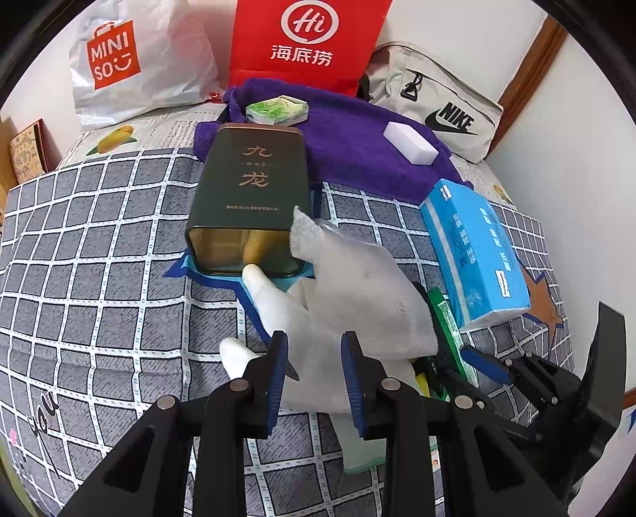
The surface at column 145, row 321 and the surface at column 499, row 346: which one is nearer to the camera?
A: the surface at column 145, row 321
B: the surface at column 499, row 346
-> A
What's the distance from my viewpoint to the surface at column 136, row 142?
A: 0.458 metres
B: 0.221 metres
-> B
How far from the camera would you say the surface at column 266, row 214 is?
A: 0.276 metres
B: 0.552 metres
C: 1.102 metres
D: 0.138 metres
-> D
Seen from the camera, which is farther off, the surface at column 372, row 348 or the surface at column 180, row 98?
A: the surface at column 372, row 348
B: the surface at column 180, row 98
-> B
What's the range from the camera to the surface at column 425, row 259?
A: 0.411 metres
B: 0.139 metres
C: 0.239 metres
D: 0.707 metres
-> C
